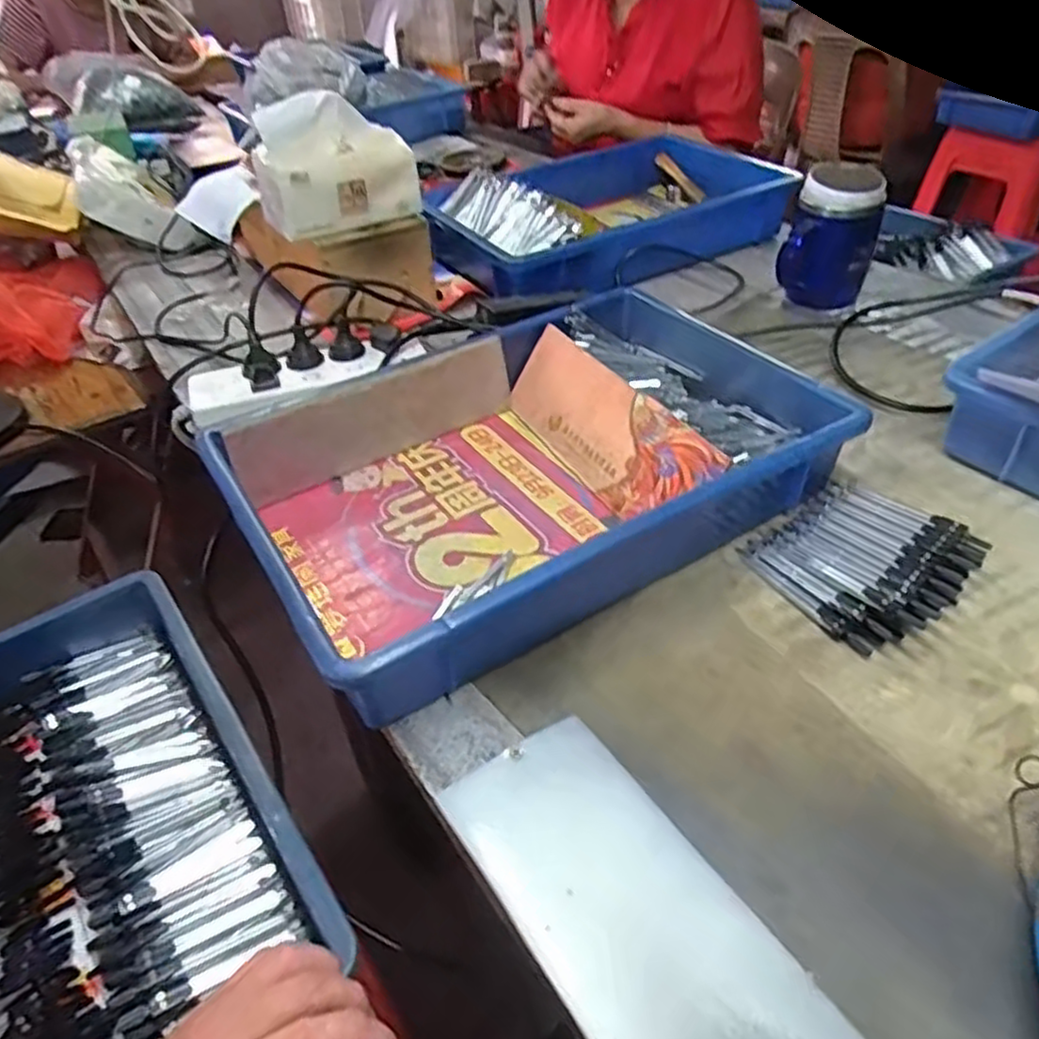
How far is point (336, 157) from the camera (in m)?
0.720
